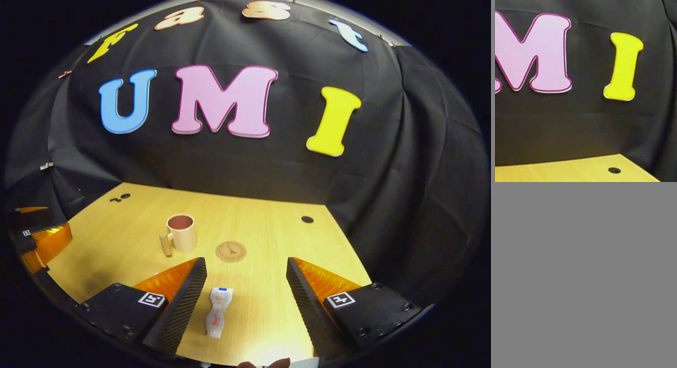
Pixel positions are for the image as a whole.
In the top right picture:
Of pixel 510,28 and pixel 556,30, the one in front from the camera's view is pixel 510,28.
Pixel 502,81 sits 590 millimeters from the camera.
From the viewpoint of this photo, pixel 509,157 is 639 millimeters away.
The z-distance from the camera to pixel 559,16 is 673 millimeters.
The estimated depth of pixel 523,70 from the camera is 623 millimeters.
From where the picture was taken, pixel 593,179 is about 666 millimeters away.
